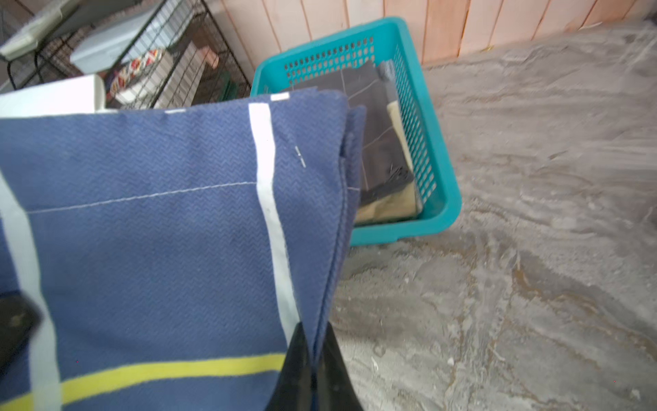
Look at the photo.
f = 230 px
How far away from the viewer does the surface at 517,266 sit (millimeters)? 270 mm.
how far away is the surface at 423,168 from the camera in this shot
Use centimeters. 27.6 cm.
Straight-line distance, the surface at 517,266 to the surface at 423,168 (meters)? 0.153 m.
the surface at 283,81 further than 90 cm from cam No.
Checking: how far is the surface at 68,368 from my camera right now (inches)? 3.9 in.
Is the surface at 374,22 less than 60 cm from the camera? Yes.
